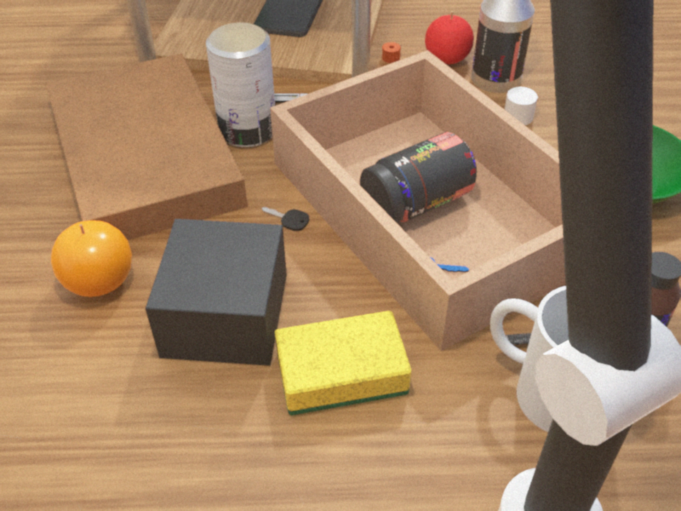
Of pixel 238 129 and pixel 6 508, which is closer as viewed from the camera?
pixel 6 508

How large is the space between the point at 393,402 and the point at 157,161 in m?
0.353

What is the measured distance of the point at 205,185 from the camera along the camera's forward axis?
78.6 centimetres

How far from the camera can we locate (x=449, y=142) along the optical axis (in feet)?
2.564

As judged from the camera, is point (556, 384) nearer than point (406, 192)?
Yes

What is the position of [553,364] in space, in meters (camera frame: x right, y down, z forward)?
(0.115, 0.059, 0.426)

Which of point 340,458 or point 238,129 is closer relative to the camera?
point 340,458

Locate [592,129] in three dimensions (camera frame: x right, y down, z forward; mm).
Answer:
(111, -55, 347)

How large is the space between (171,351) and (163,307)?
5.6 centimetres

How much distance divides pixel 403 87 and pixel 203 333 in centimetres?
38.6

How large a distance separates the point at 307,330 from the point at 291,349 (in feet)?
0.076

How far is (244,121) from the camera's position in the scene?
85.7 cm

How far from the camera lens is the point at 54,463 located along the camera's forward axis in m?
0.620

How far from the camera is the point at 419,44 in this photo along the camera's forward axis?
1.033 m

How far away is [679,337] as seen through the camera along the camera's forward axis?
702 mm

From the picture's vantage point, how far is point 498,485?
606 mm

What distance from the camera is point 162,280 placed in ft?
2.163
